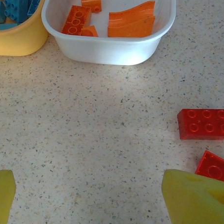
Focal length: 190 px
Work out where to send the fingers, relative to themselves, to reach the yellow tray located at (1,42).
Answer:
left by 4.6in, up by 1.5in, forward by 8.1in
